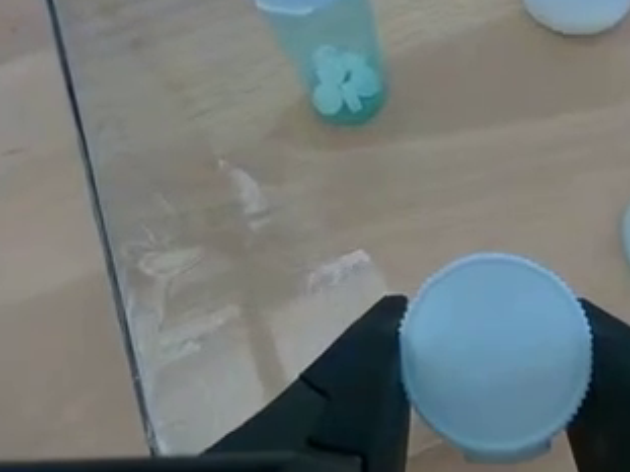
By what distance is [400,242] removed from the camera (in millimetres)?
170

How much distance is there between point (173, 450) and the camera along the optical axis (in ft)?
0.547

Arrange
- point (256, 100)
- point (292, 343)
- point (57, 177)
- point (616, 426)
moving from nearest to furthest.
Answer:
point (616, 426), point (292, 343), point (256, 100), point (57, 177)

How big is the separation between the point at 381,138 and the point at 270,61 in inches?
1.64

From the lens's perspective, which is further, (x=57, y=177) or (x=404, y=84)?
(x=57, y=177)

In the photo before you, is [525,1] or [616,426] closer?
[616,426]

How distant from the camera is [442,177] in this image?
0.568ft

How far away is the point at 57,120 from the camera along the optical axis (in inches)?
10.14

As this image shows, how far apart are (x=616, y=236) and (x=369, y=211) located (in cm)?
6.5

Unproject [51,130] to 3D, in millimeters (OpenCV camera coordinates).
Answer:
(-94, -39, 257)

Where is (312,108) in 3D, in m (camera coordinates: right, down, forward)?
(0.000, -0.036, 0.186)

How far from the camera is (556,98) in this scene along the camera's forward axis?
0.567 feet

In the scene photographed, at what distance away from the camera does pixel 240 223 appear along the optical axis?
181mm

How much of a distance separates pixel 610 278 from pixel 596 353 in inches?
3.37

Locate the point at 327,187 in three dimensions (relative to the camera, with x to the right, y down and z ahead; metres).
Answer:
(0.004, -0.013, 0.179)

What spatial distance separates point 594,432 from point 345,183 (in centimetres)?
10.9

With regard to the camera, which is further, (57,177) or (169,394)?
(57,177)

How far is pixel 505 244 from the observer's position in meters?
0.165

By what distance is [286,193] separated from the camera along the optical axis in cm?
18.1

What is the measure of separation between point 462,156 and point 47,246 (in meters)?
0.150

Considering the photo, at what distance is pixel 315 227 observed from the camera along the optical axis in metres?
0.176

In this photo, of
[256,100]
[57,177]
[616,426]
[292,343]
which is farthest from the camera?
[57,177]

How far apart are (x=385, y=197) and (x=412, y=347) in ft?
0.299
